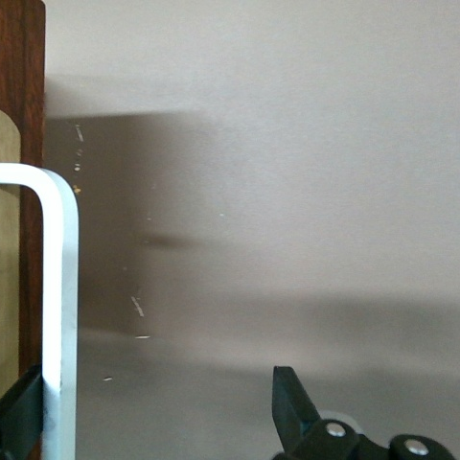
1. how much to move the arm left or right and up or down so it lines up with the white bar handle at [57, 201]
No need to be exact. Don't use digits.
left: thirty-four millimetres, then up: seventy-six millimetres
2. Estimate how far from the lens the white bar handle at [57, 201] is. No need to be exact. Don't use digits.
one hundred twenty-seven millimetres
